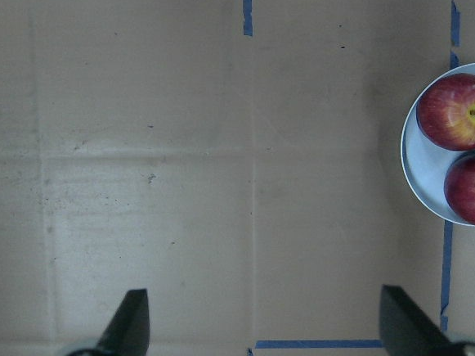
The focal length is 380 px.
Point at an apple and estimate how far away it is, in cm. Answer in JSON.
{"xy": [454, 110], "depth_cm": 36.2}
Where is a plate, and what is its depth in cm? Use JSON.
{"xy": [425, 161], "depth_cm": 42.8}
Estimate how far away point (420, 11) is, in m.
0.421
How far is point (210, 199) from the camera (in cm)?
44.8
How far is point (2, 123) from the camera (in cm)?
44.4
